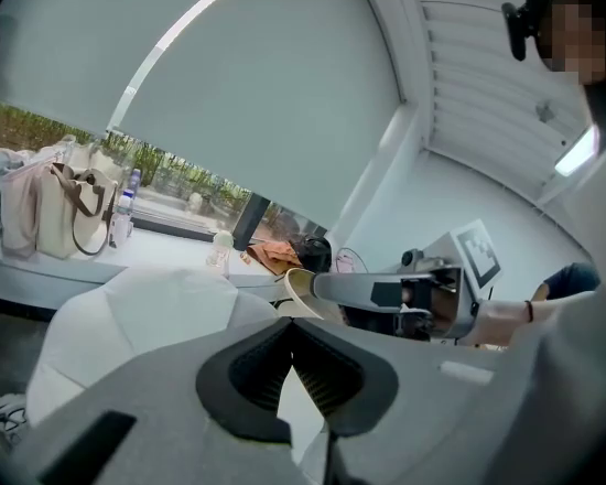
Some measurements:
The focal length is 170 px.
closer one? the surface at x=182, y=248 / the surface at x=206, y=136
Answer in a sentence. Between the surface at x=182, y=248 and the surface at x=206, y=136, the one closer to the camera is the surface at x=206, y=136.
depth check: the surface at x=273, y=160 vs the surface at x=272, y=266, which is farther
Answer in a sentence. Of the surface at x=273, y=160 and the surface at x=272, y=266, the one sitting further away is the surface at x=272, y=266.
How far off is the surface at x=418, y=174 from whoever took this picture (inches)? Answer in a sentence. In camera coordinates, the surface at x=418, y=174 has a depth of 89 inches.
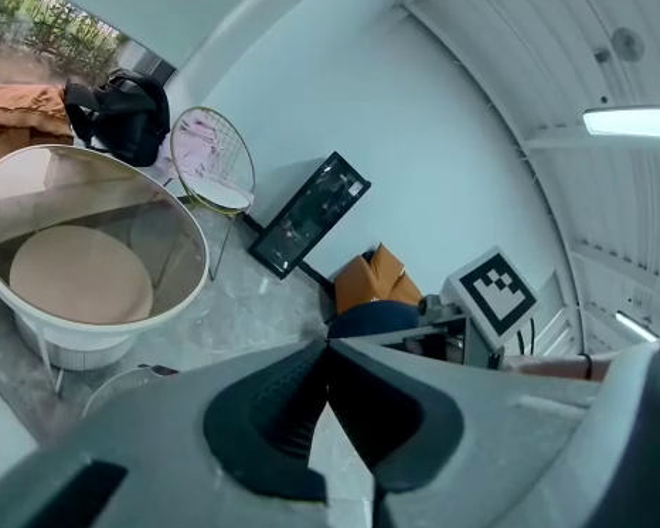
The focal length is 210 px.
closer one? the surface at x=356, y=155 / the surface at x=513, y=337
Answer in a sentence. Between the surface at x=356, y=155 and the surface at x=513, y=337, the one closer to the camera is the surface at x=513, y=337.
depth check: the surface at x=181, y=264 vs the surface at x=242, y=227, which is farther
Answer in a sentence. Of the surface at x=181, y=264 and the surface at x=242, y=227, the one sitting further away is the surface at x=242, y=227.
How far off is the surface at x=517, y=191 from whoever took this picture (inches)? Answer in a sentence. In camera coordinates, the surface at x=517, y=191 has a depth of 81 inches.
